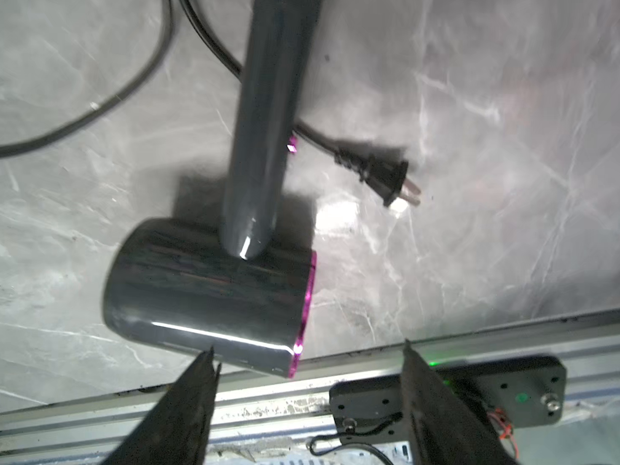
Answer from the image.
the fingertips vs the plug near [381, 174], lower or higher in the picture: lower
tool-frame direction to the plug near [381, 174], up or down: up
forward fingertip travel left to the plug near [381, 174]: 10.7 centimeters
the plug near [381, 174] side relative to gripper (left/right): right
